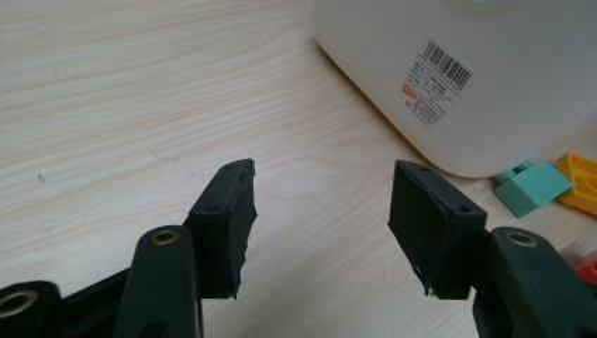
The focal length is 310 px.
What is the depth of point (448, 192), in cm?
8.1
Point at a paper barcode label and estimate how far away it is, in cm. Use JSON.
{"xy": [438, 80], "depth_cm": 13.9}
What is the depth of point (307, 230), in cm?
14.7
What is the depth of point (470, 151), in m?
0.148
